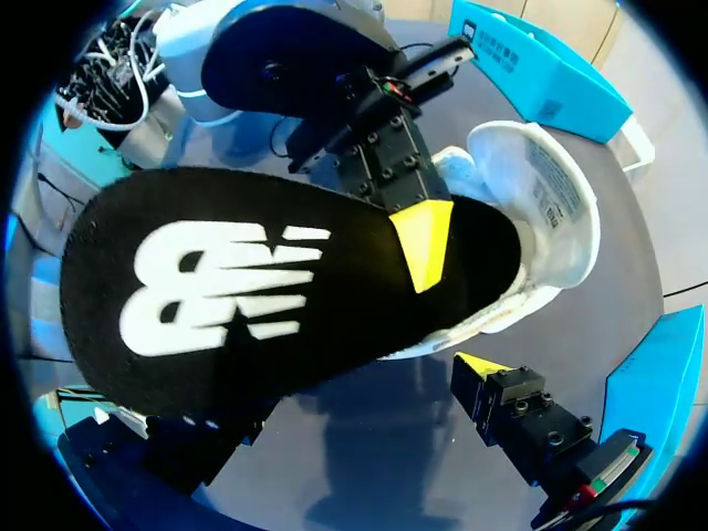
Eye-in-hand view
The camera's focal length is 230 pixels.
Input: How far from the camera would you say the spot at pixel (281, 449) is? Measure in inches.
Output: From the lens, the spot at pixel (281, 449) is about 6.7 in away.
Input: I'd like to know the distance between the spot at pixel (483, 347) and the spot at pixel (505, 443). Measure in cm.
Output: The spot at pixel (483, 347) and the spot at pixel (505, 443) sit about 15.5 cm from each other.
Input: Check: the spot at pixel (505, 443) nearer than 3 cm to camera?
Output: no
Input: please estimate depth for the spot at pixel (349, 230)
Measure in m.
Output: The spot at pixel (349, 230) sits 0.079 m from the camera.
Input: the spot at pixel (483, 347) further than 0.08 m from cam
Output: yes
